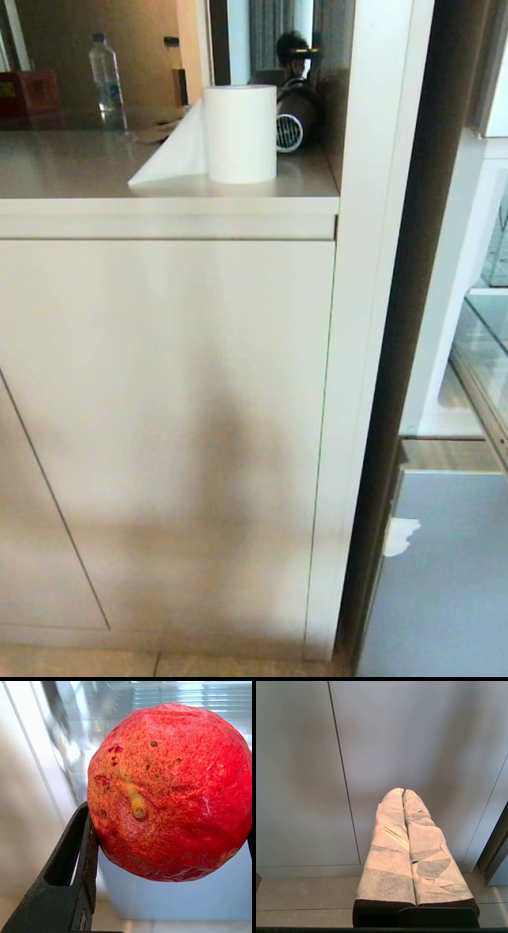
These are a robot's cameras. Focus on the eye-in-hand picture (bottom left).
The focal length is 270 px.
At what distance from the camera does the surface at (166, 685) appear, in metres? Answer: About 0.541 metres.
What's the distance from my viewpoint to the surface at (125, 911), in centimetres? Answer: About 103.9 centimetres.
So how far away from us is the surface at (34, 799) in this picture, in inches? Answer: About 29.5 inches.
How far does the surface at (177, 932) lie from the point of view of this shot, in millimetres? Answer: About 1056 millimetres.
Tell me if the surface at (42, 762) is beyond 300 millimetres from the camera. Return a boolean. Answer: True
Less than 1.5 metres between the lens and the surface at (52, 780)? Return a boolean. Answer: True
